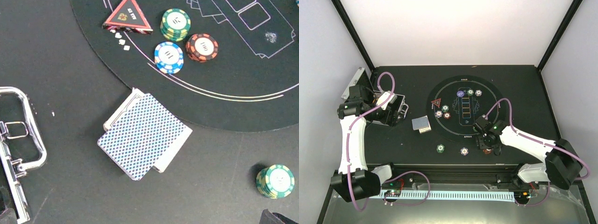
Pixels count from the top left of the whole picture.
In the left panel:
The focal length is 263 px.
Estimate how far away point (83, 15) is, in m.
0.362
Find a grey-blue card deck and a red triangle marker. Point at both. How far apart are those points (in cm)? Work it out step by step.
Grey-blue card deck: at (144, 134), depth ≈ 29.8 cm
Red triangle marker: at (128, 14), depth ≈ 36.0 cm
Gap across the image ≈ 16.8 cm
Depth gap = 36.0 - 29.8 = 6.2 cm
Total distance = √(gap across the image² + depth gap²) = √(16.8² + 6.2²) = 17.9 cm
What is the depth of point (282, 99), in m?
0.375
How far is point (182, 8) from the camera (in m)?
0.386
